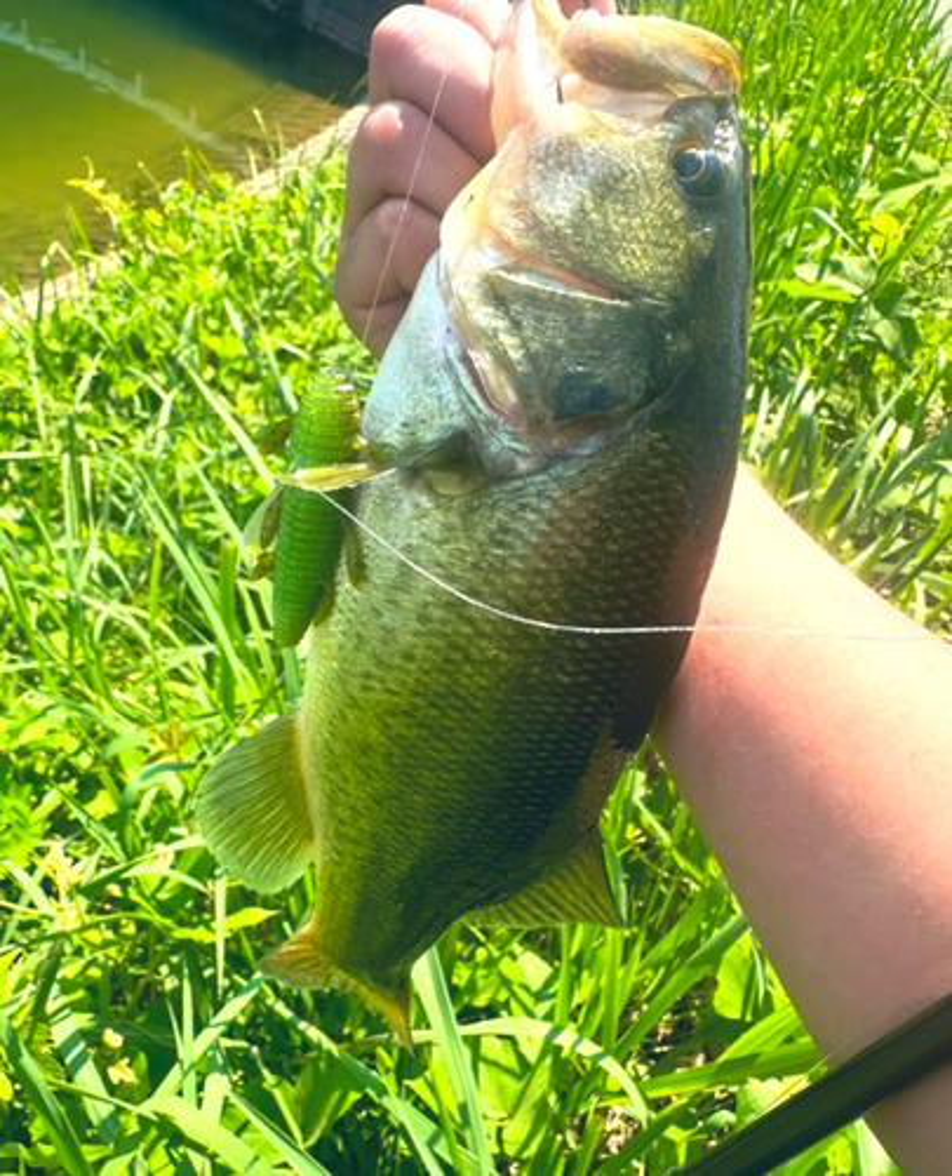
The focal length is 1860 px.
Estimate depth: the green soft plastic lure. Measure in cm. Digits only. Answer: 48.7
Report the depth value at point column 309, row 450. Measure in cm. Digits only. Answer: 48.2
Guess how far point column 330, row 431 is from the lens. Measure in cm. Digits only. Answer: 48.1
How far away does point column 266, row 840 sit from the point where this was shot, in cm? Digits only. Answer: 53.6
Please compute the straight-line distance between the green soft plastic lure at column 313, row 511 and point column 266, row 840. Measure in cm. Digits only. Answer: 10.6
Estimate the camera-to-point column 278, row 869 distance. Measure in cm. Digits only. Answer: 53.8
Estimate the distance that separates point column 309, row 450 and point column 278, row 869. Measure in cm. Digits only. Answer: 13.0
